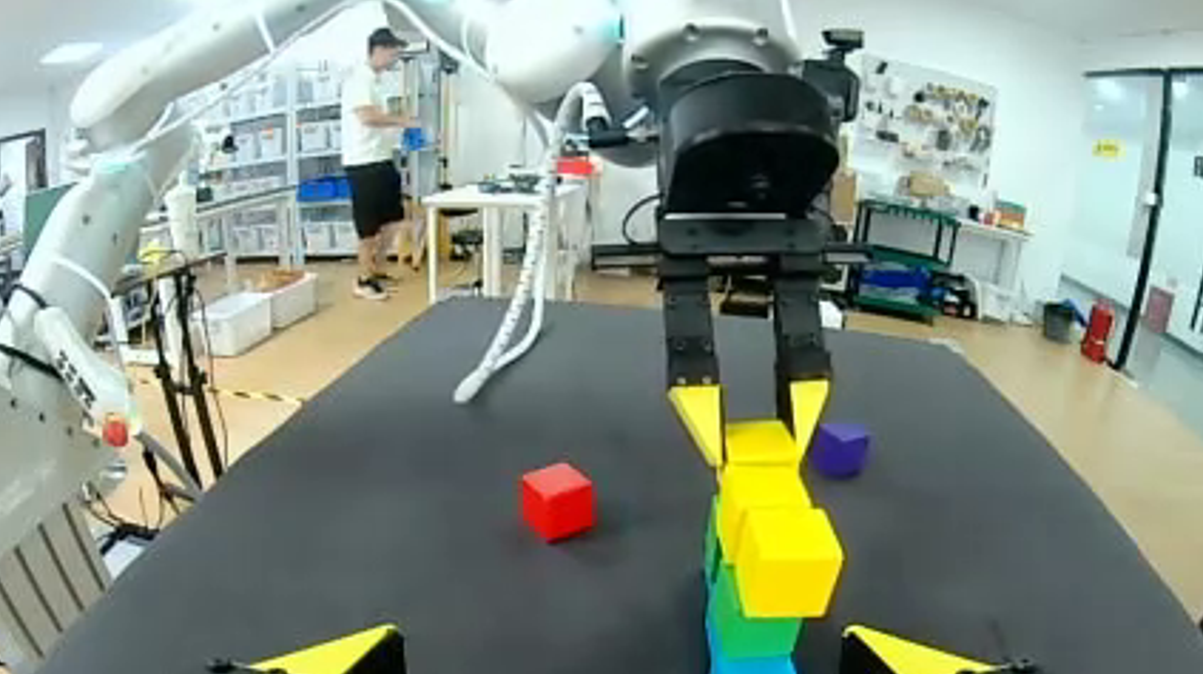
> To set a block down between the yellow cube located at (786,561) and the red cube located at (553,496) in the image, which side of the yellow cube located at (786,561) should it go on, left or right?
Left
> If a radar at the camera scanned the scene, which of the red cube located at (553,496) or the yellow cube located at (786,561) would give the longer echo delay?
The red cube
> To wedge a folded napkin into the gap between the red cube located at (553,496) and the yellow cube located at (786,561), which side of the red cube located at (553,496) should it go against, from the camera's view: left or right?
Right
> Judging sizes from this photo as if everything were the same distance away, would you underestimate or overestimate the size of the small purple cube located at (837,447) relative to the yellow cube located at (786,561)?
Underestimate
